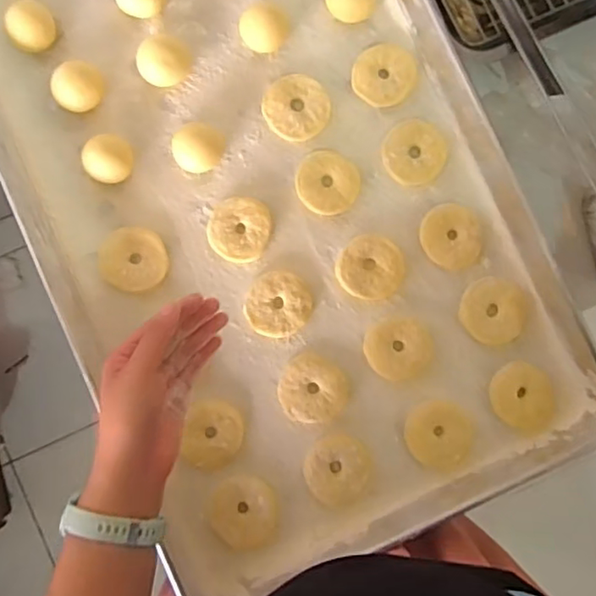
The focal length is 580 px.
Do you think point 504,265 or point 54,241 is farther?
point 504,265

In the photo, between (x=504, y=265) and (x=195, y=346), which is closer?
(x=195, y=346)

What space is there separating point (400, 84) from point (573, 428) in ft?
1.133

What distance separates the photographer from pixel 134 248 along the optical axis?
0.519 m

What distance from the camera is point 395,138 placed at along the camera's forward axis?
537 mm

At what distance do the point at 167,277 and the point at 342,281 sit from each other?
159 mm

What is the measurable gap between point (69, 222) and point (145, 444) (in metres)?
0.235

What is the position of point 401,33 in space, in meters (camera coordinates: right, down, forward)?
(0.098, -0.251, 0.542)

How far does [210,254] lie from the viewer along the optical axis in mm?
530

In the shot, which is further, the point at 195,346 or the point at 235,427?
the point at 235,427

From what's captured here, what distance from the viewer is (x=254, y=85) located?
535 mm

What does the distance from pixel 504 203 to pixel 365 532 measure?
0.313 meters

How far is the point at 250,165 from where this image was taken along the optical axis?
537 mm

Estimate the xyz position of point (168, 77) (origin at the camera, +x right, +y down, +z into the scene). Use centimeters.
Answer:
(-11.7, -19.9, 50.9)

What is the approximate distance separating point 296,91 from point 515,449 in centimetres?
38.1

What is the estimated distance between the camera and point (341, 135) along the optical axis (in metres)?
0.555

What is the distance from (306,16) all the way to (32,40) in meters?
0.250

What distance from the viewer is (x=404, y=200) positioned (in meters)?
0.541

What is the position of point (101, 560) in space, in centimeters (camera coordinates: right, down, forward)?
(-12.6, 16.8, 38.1)

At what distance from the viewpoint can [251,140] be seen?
533 millimetres

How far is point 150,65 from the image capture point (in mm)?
504
